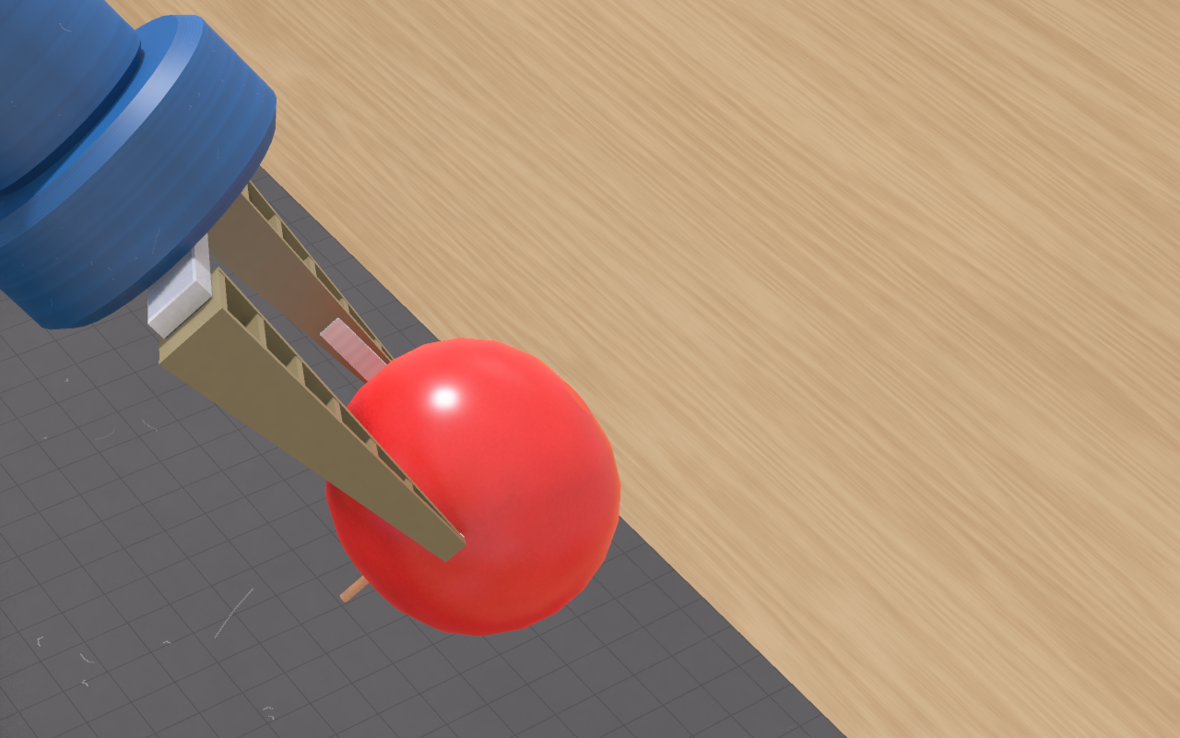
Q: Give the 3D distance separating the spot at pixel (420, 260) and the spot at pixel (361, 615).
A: around 1.66 m
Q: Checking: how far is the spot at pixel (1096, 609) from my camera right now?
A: around 2.22 m
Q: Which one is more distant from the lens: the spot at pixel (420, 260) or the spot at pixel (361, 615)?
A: the spot at pixel (420, 260)
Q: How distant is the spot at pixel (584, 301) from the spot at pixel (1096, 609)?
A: around 0.59 m
